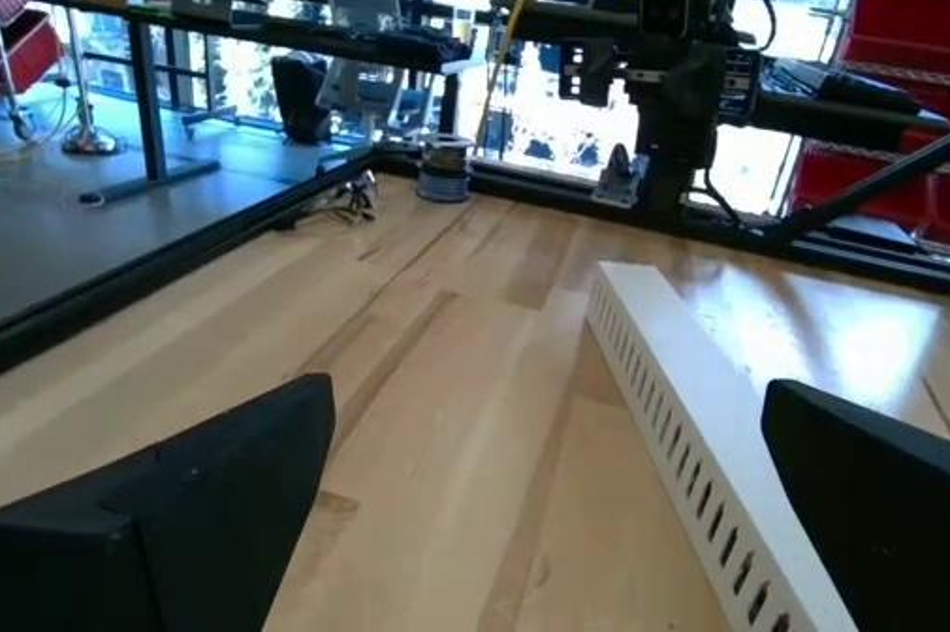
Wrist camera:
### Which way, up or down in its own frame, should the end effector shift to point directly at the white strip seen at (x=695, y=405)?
Down

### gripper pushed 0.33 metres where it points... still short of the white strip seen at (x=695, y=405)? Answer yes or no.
No

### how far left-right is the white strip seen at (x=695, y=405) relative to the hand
Right 96 millimetres

